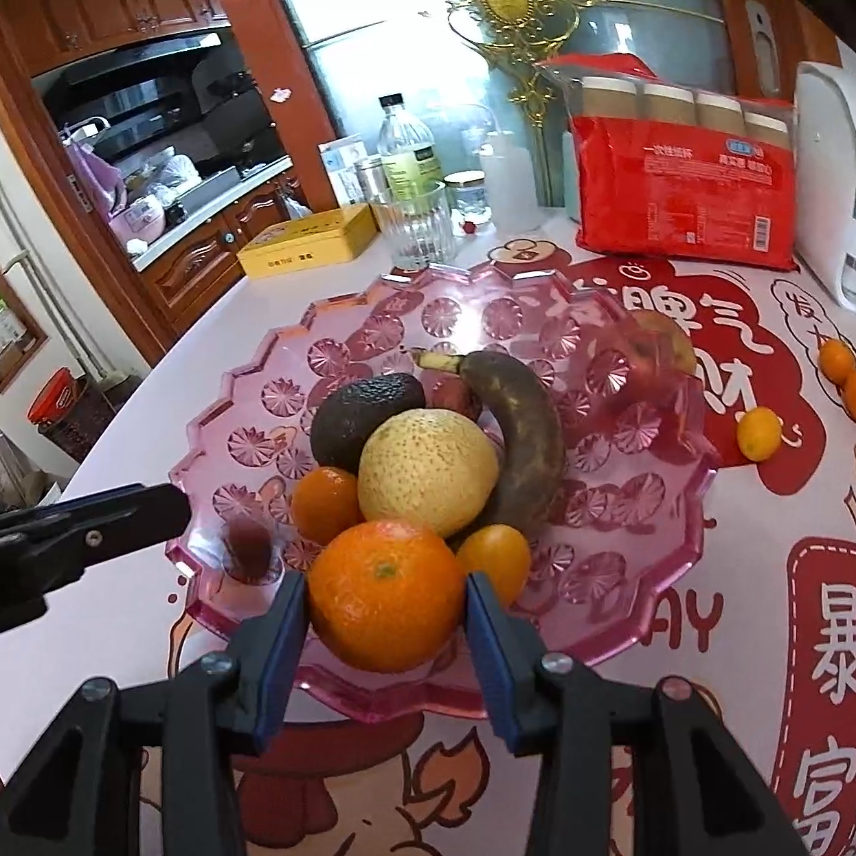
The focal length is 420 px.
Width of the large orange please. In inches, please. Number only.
1.6
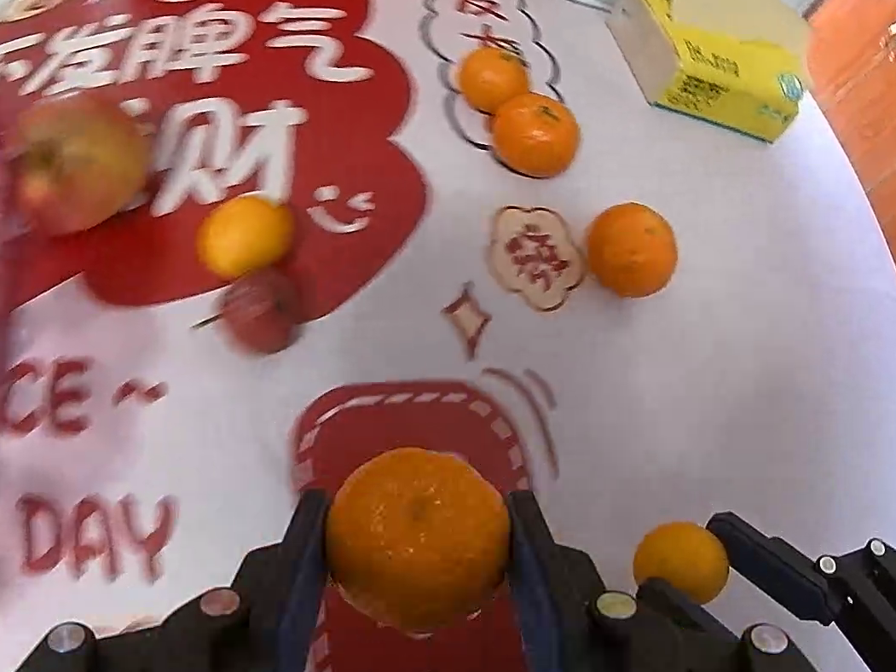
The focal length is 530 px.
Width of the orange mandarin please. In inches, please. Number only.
1.5
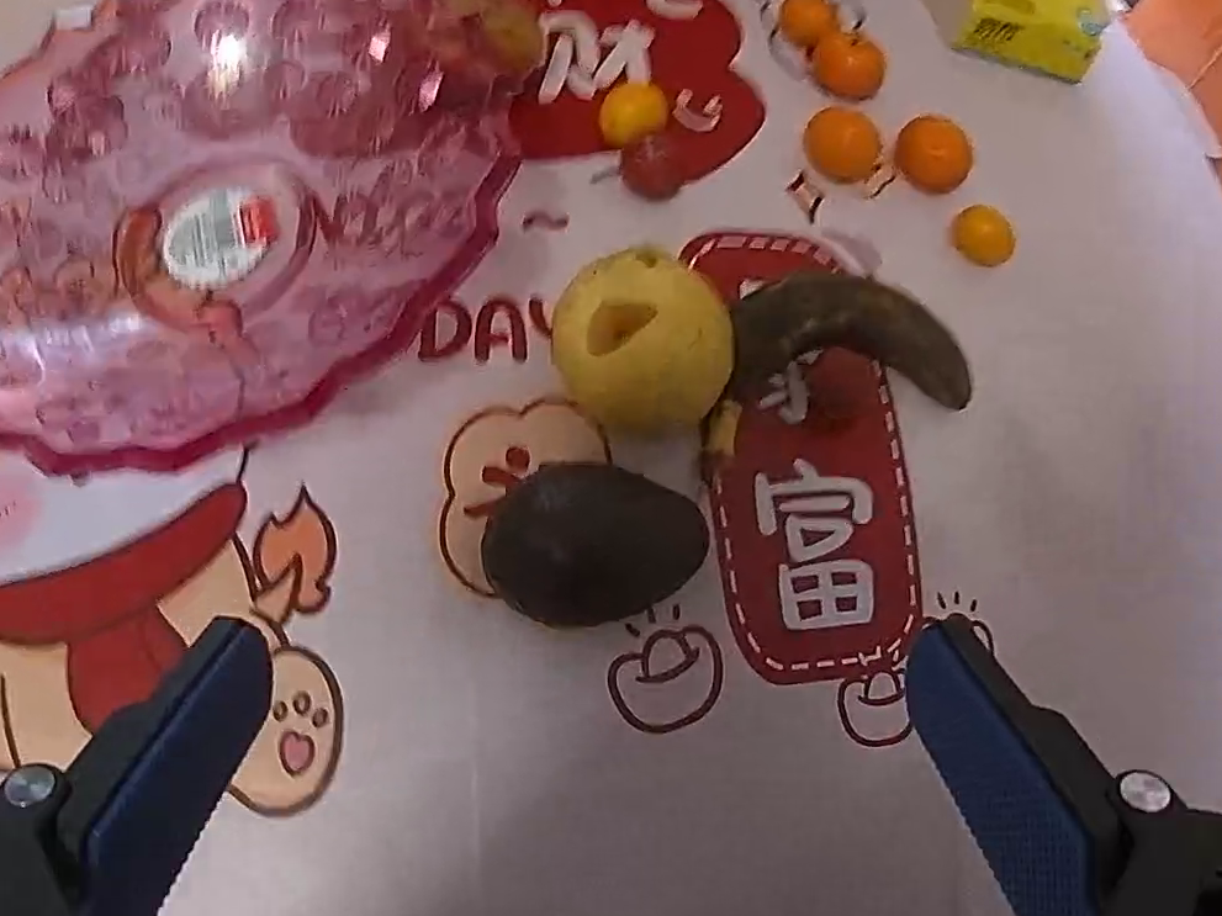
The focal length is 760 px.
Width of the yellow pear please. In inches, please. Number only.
2.6
